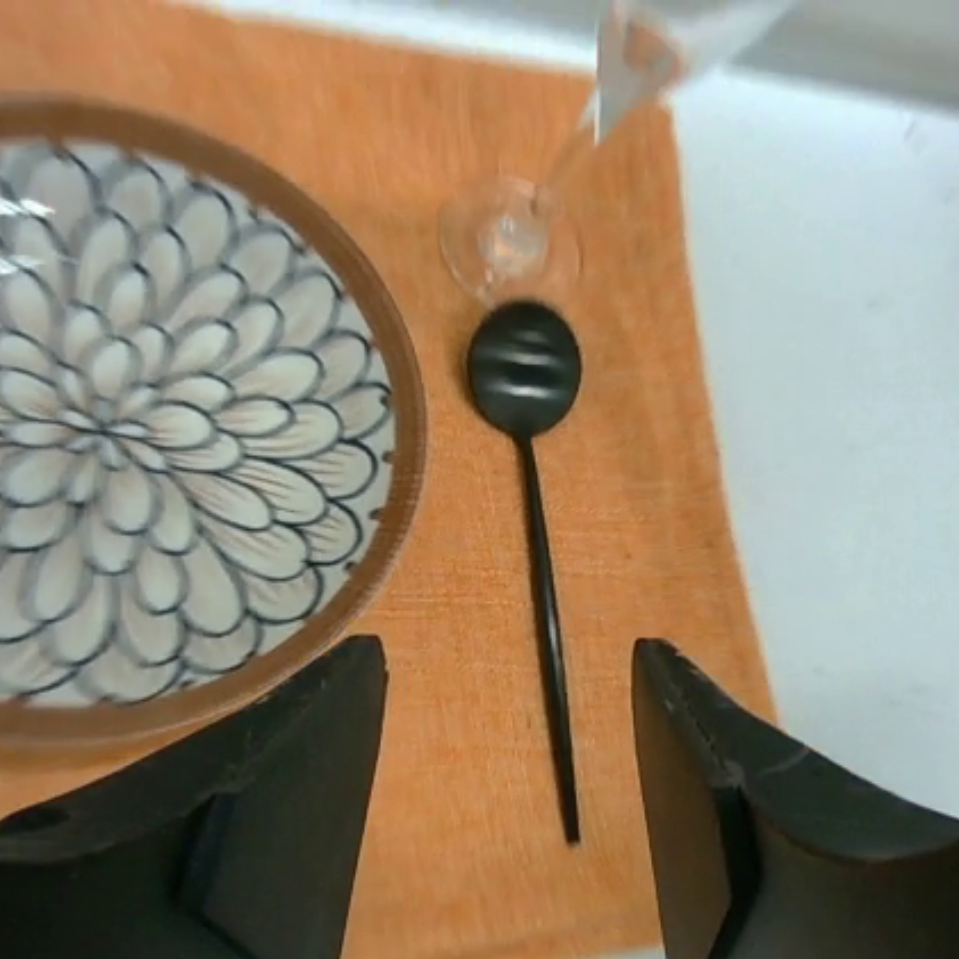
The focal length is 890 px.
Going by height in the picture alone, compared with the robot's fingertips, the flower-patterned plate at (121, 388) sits higher.
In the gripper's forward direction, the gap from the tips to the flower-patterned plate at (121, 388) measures 0.15 metres.
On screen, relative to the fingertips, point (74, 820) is lower.
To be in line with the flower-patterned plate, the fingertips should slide 0.14 metres left.
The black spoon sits 0.22 metres from the gripper's fingertips.
